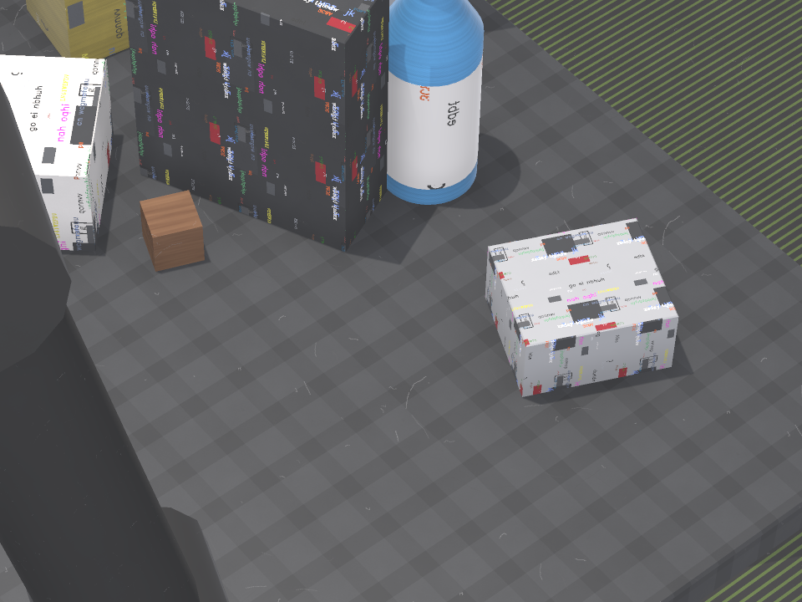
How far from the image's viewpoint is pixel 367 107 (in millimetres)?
1740

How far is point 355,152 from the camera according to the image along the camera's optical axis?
5.744ft

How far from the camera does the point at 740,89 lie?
2967 millimetres

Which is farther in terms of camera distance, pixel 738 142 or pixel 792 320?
pixel 738 142

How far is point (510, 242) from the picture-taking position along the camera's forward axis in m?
1.746

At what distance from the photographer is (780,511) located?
1.676 metres

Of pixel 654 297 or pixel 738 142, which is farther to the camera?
pixel 738 142

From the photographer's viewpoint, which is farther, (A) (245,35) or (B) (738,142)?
(B) (738,142)

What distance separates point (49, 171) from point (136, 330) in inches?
4.53

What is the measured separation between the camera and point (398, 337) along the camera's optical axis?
1760 mm

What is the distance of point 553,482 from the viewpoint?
1.688m

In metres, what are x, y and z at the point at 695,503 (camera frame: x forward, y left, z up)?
(1.679, -0.179, -0.123)

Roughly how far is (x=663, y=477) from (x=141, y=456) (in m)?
0.321

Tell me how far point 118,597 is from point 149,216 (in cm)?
47.5

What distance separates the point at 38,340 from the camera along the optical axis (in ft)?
3.805

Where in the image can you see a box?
(580, 307)

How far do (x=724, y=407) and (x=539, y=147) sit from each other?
24.8cm

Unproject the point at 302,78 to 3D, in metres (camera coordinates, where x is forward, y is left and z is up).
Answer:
(1.700, 0.061, 0.137)
